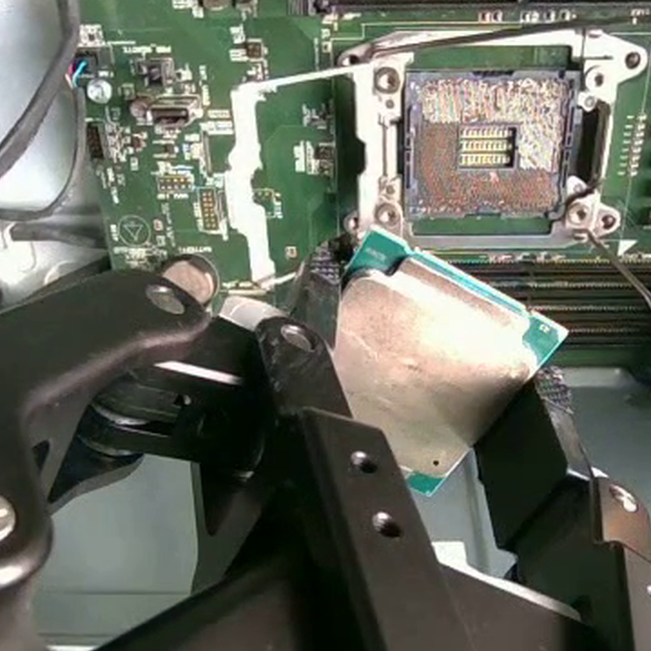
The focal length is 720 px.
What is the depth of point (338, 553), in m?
0.07
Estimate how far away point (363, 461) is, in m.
0.09
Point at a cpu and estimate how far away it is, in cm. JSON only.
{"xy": [432, 361], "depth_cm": 14.3}
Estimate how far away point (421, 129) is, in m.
0.25
